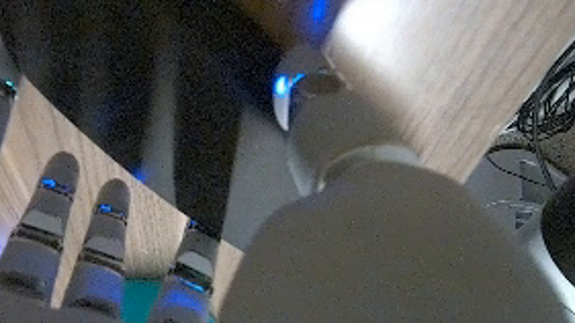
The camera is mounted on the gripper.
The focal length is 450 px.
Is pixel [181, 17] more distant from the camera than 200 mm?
no
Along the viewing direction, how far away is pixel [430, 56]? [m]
0.153 m or so.
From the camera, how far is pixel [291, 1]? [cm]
Looks like 14.6 cm.
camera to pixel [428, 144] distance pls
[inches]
Looks like 7.0 in.
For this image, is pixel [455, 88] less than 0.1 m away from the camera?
no
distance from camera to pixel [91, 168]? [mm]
Depth: 226 mm.
